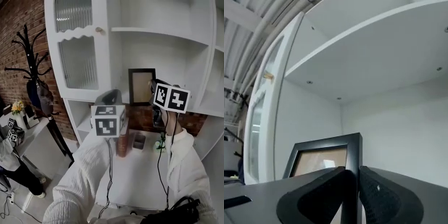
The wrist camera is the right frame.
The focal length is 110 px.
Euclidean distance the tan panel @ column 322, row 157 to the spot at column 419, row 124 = 0.272 meters.
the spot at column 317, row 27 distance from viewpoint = 0.399 meters.
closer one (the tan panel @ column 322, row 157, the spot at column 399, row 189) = The spot at column 399, row 189.
